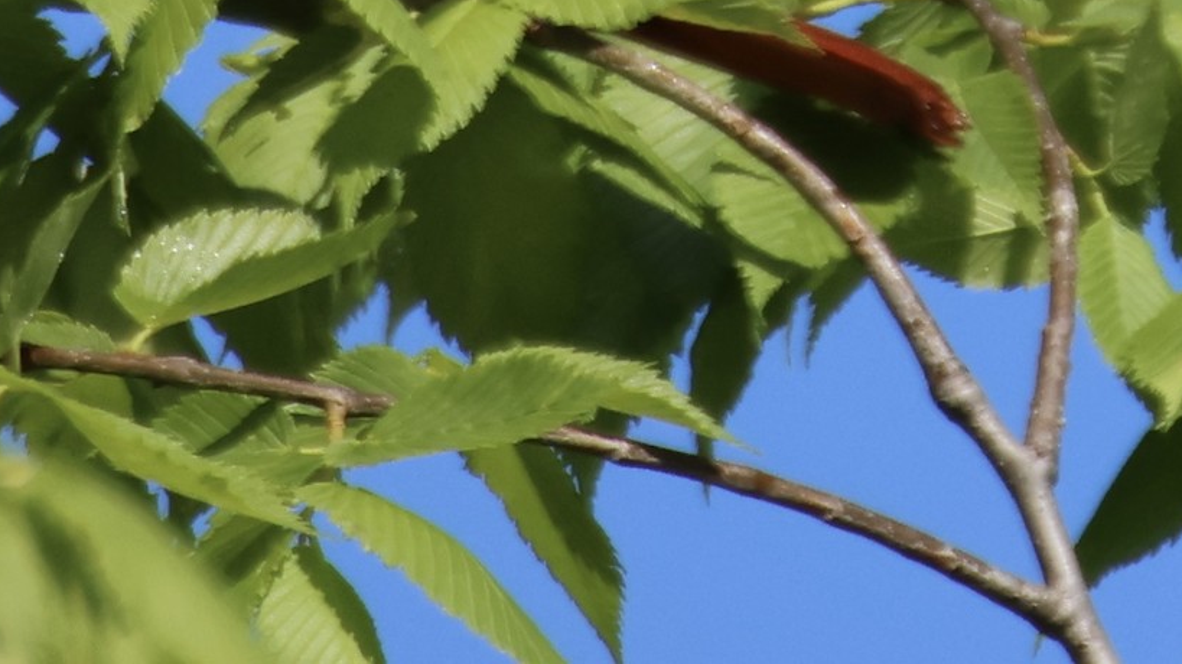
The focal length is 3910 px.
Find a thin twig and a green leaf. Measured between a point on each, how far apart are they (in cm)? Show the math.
Thin twig: at (374, 407), depth: about 66.5 cm
Green leaf: at (515, 402), depth: about 64.5 cm
Offset in the image plane: about 2.4 cm
Depth offset = 66.5 - 64.5 = 2.0 cm
Total distance = sqrt(offset in the image plane^2 + depth offset^2) = sqrt(2.4^2 + 2.0^2) = 3.1 cm
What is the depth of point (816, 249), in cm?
75.5
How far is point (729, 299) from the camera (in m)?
0.779
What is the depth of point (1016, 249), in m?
0.788
